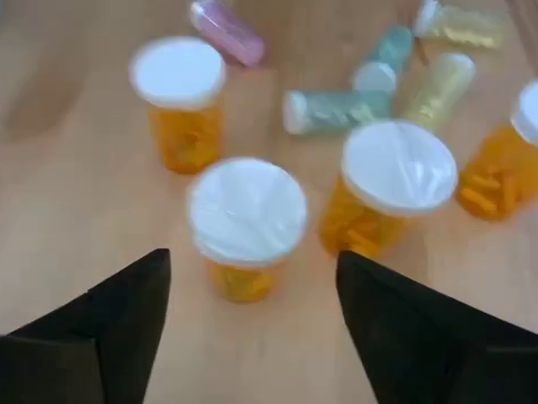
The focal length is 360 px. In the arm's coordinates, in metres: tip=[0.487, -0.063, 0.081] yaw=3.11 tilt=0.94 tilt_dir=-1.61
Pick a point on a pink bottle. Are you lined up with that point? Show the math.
Pink bottle: pixel (225, 31)
Going straight down, the gripper lands at: (240, 338)
Error right in the image ≈ -0.006 m
Error up in the image ≈ 0.213 m
Image right, in the arm's axes = (cos(yaw), sin(yaw)) = (cos(3.11), sin(3.11)) = (-1.000, 0.032)
Image up, in the arm's axes = (-sin(yaw), cos(yaw)) = (-0.032, -1.000)
Move = error right × image right + error up × image up = -0.006 × (-1.000, 0.032) + 0.213 × (-0.032, -1.000) = (-0.001, -0.213) m
Goal = tip + move = (0.487, -0.063) + (-0.001, -0.213) = (0.486, -0.276) m
Distance to move = √((-0.001)² + (-0.213)²) = 0.213 m
Lined up (within 0.02 m)? 0.213 ≥ 0.02, so no
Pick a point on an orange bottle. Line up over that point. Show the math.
Orange bottle: pixel (522, 163)
Going straight down, the gripper lands at: (240, 338)
Error right in the image ≈ 0.134 m
Error up in the image ≈ 0.067 m
Image right, in the arm's axes = (cos(yaw), sin(yaw)) = (cos(3.11), sin(3.11)) = (-1.000, 0.032)
Image up, in the arm's axes = (-sin(yaw), cos(yaw)) = (-0.032, -1.000)
Move = error right × image right + error up × image up = 0.134 × (-1.000, 0.032) + 0.067 × (-0.032, -1.000) = (-0.136, -0.063) m
Goal = tip + move = (0.487, -0.063) + (-0.136, -0.063) = (0.351, -0.126) m
Distance to move = √((-0.136)² + (-0.063)²) = 0.150 m
Already lined up (within 0.02 m)? 0.150 ≥ 0.02, so no
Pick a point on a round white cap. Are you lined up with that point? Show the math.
Round white cap: pixel (400, 174)
Going straight down, the gripper lands at: (240, 338)
Error right in the image ≈ 0.063 m
Error up in the image ≈ 0.047 m
Image right, in the arm's axes = (cos(yaw), sin(yaw)) = (cos(3.11), sin(3.11)) = (-1.000, 0.032)
Image up, in the arm's axes = (-sin(yaw), cos(yaw)) = (-0.032, -1.000)
Move = error right × image right + error up × image up = 0.063 × (-1.000, 0.032) + 0.047 × (-0.032, -1.000) = (-0.065, -0.045) m
Goal = tip + move = (0.487, -0.063) + (-0.065, -0.045) = (0.422, -0.108) m
Distance to move = √((-0.065)² + (-0.045)²) = 0.079 m
Lined up (within 0.02 m)? 0.079 ≥ 0.02, so no
